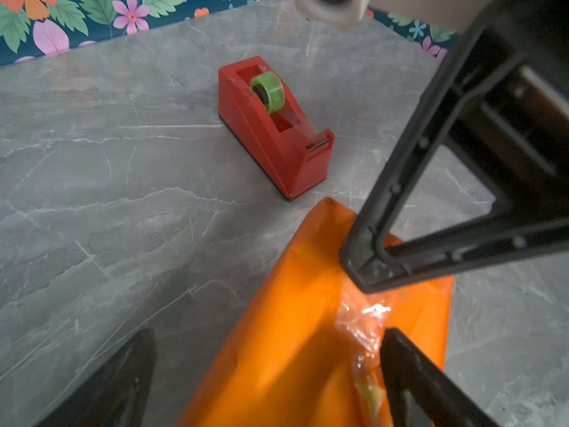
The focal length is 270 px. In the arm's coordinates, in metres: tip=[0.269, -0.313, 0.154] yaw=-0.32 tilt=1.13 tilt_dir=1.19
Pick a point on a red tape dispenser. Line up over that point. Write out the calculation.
Red tape dispenser: pixel (260, 112)
Going straight down, the gripper lands at: (270, 346)
Gap right in the picture ~ -0.005 m
Gap up in the picture ~ 0.212 m
Picture right, in the arm's axes = (cos(yaw), sin(yaw)) = (cos(-0.32), sin(-0.32)) = (0.949, -0.315)
Picture up, in the arm's axes = (-sin(yaw), cos(yaw)) = (0.315, 0.949)
Move = gap right * picture right + gap up * picture up = -0.005 * (0.949, -0.315) + 0.212 * (0.315, 0.949) = (0.062, 0.203) m
Target = tip + move = (0.269, -0.313) + (0.062, 0.203) = (0.331, -0.110) m
Distance to move = sqrt(0.062**2 + 0.203**2) = 0.212 m
Already lined up (within 0.02 m)? 0.212 >= 0.02, so no
